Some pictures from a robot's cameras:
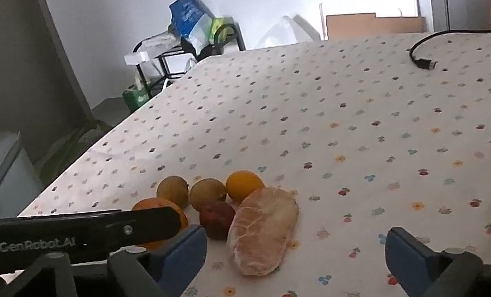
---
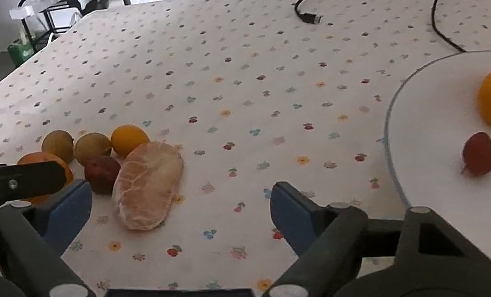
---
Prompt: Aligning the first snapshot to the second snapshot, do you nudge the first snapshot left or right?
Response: Left

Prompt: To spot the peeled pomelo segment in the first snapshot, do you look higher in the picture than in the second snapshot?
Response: No

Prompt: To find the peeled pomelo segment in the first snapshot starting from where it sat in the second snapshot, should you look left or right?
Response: Right

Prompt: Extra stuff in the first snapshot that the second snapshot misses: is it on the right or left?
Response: Left

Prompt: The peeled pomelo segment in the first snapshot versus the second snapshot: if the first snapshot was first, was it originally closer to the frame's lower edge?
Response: Yes

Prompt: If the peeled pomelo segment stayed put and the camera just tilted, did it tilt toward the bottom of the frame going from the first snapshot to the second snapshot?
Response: Yes

